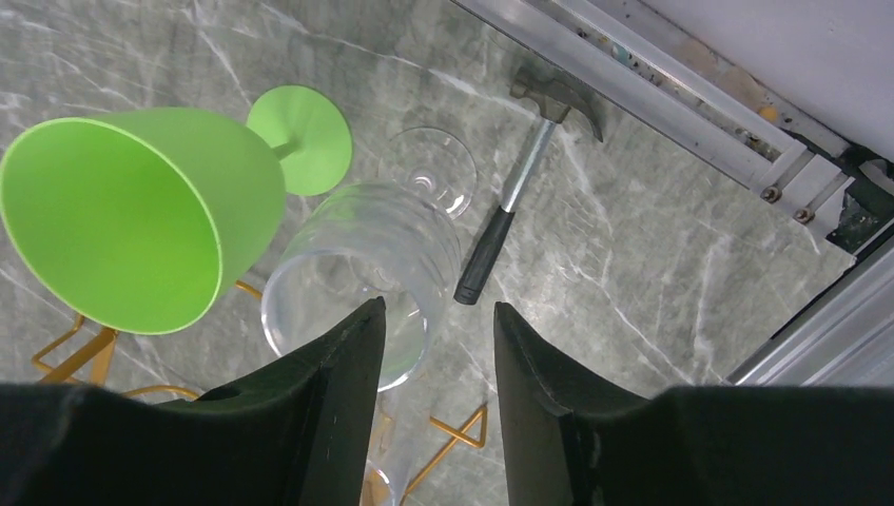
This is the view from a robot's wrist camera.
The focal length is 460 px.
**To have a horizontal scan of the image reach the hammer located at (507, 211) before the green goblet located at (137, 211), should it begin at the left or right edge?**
Right.

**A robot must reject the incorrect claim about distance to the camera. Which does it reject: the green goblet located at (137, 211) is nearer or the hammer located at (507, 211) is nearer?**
The hammer is nearer.

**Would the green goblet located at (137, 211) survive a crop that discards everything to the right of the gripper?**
Yes.

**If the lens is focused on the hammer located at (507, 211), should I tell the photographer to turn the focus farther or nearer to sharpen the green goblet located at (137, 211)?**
Nearer.

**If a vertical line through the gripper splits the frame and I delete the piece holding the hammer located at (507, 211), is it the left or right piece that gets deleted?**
Right.

